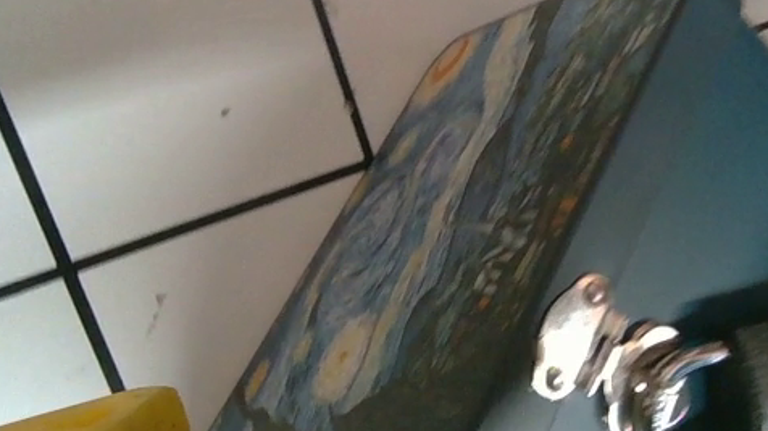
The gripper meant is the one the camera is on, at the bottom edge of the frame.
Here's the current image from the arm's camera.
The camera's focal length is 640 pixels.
Next target the blue painting-print box seen at (613, 129): what gripper-frame move gets the fingertips there?
(A) 1.0 inches right; 1.2 inches up; 1.7 inches forward (B) 1.0 inches left; 1.2 inches up; 1.7 inches forward (C) 1.0 inches right; 1.2 inches down; 1.7 inches forward (D) 1.0 inches left; 1.2 inches down; 1.7 inches forward
A
